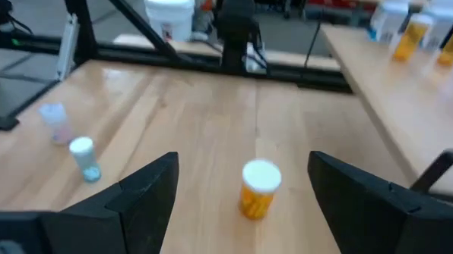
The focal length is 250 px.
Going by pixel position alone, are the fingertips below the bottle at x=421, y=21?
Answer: Yep.
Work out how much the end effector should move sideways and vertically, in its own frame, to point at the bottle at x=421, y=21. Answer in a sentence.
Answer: You'd move 26.9 centimetres to the right and 6.4 centimetres up.
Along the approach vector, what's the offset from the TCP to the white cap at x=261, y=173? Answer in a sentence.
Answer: That'd be 14.6 centimetres.
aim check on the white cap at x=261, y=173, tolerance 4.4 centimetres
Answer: Nope.
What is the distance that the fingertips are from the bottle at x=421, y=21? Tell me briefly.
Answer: About 38.4 centimetres from the bottle at x=421, y=21.
